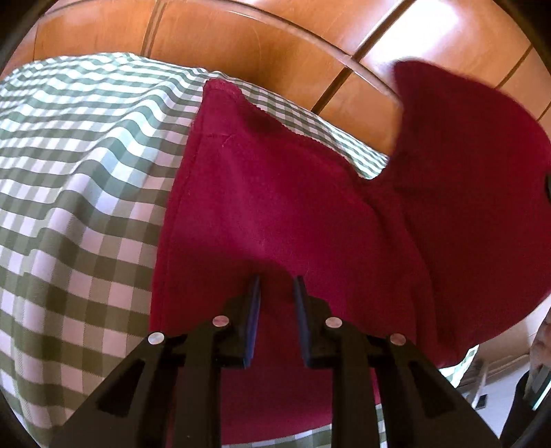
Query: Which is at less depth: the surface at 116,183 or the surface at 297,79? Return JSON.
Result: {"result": "surface at 116,183"}
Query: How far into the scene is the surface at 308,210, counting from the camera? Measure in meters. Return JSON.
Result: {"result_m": 0.162}
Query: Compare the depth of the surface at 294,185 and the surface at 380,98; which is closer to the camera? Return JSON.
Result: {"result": "surface at 294,185"}
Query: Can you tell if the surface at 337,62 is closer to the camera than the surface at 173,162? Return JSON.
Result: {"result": false}
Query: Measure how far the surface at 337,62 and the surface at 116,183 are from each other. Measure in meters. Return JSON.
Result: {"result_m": 0.420}
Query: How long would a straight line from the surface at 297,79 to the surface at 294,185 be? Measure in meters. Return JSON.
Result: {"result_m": 0.316}
